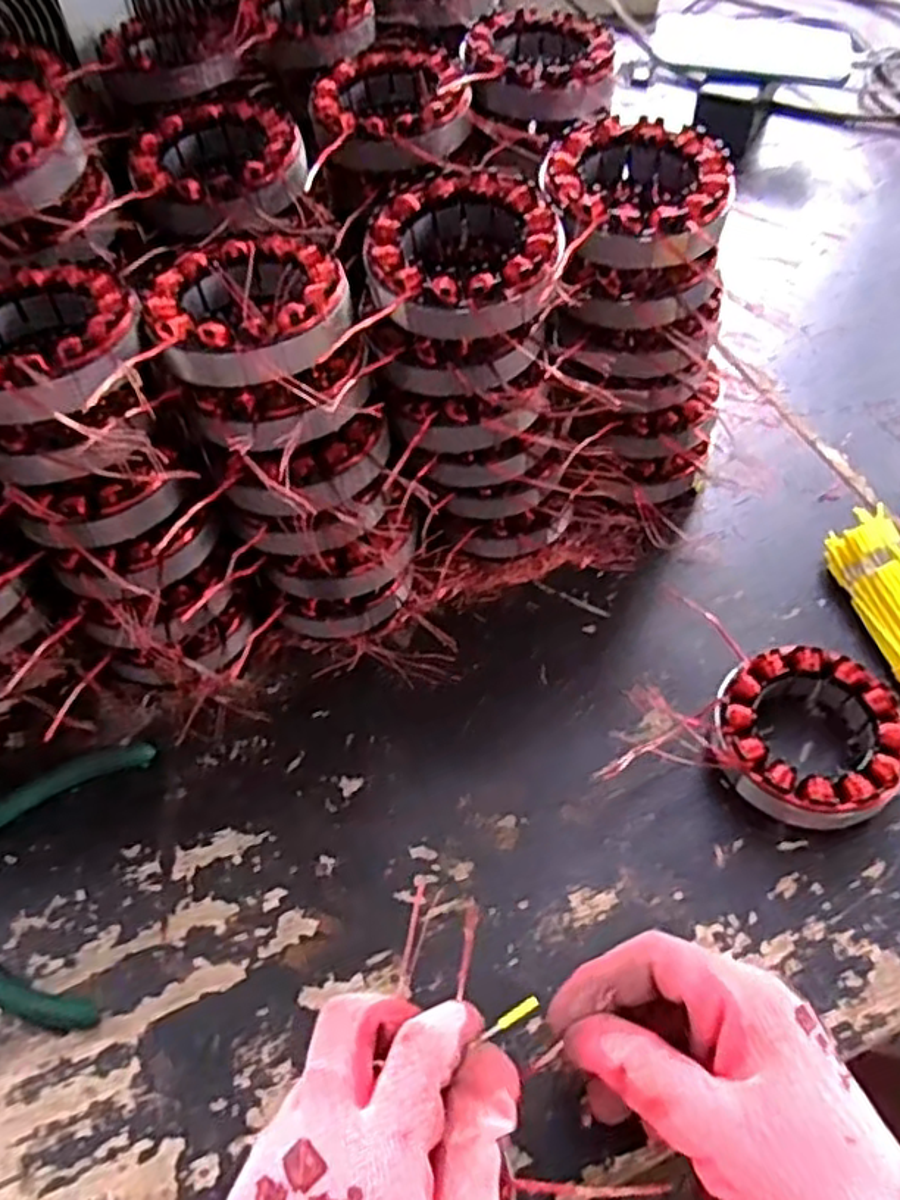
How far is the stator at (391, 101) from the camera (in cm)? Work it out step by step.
Endpoints: (309, 108), (471, 108)
True span ≈ 8.9 cm
Span in pixels = 471 - 309 = 162 px
Focal length ≈ 830 px
Distance from the camera = focal length · true span / span in pixels = 830 · 8.9 / 162 = 45.6 cm
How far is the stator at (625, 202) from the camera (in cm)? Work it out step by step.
Endpoints: (538, 182), (734, 182)
True span ≈ 9.3 cm
Span in pixels = 734 - 538 = 196 px
Distance from the camera = focal length · true span / span in pixels = 830 · 9.3 / 196 = 39.4 cm
